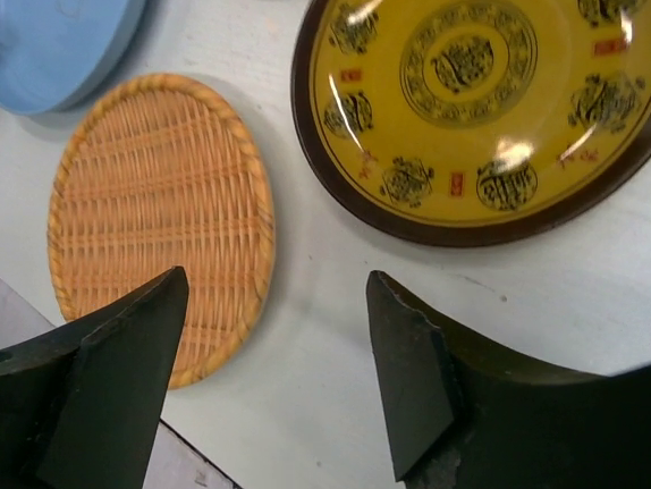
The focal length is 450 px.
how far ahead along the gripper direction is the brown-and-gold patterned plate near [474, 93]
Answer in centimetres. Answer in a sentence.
Projected onto the approach axis, the distance from the fingertips to the brown-and-gold patterned plate near [474, 93] comes to 7.9 centimetres.
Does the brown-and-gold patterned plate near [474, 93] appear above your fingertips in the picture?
Yes.
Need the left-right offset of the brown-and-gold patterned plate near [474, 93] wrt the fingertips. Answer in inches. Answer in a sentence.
The arm's lateral step to align the jaws with the brown-and-gold patterned plate near [474, 93] is 3.1 inches to the right.
